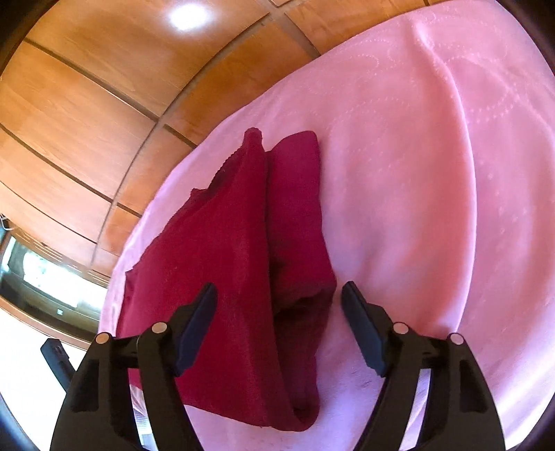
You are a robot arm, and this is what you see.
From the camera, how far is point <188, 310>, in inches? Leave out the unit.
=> 3.3
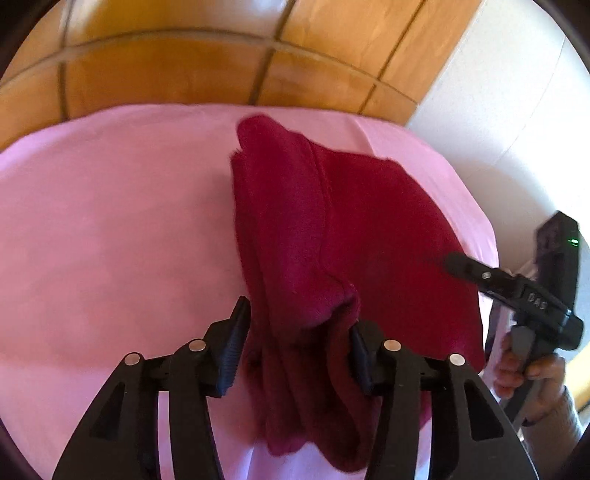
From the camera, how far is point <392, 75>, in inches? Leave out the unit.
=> 21.2
